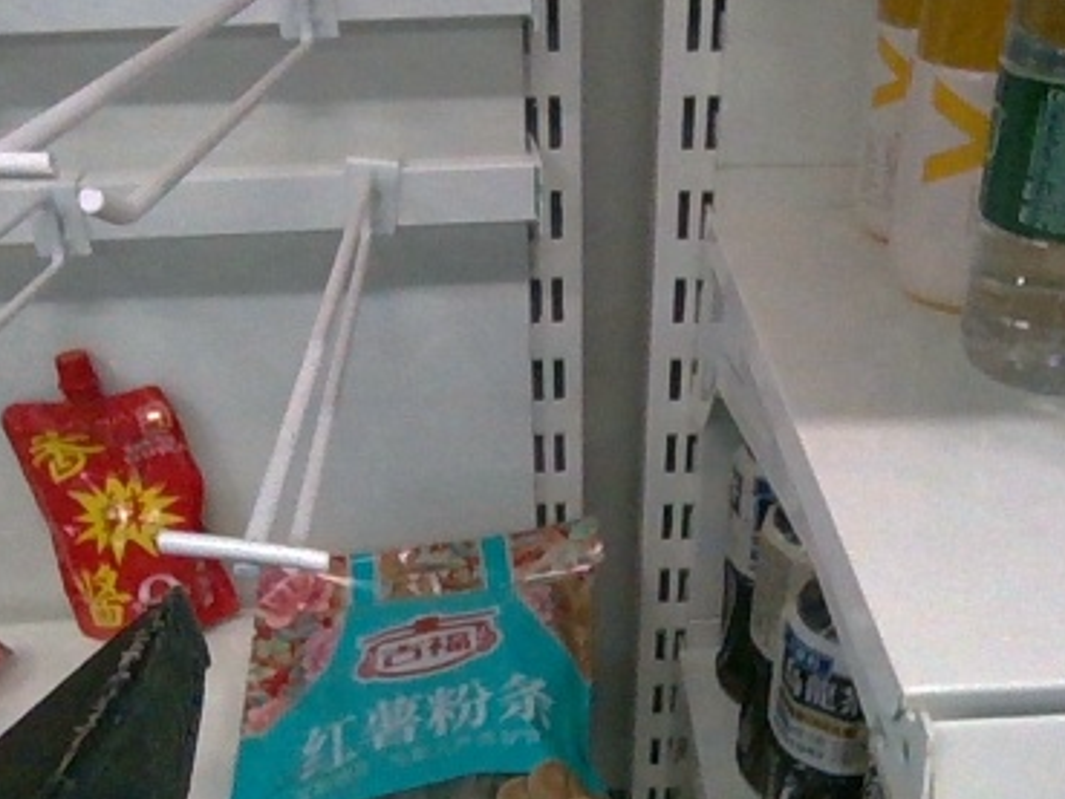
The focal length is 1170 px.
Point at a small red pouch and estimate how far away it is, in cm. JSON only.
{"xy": [116, 477], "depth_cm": 63.0}
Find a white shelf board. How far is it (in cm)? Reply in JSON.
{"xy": [994, 561], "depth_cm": 34.8}
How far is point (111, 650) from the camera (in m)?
0.089
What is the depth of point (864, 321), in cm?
49.0
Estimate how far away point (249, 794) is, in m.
0.546
